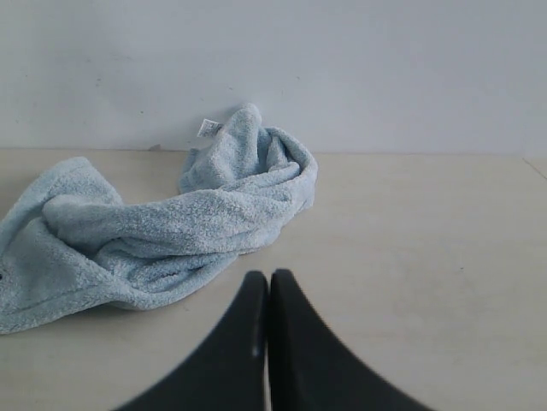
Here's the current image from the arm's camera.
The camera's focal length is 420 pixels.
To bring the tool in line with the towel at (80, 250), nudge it left.
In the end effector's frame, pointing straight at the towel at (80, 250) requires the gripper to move down.
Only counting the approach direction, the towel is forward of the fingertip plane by 0.240 meters.
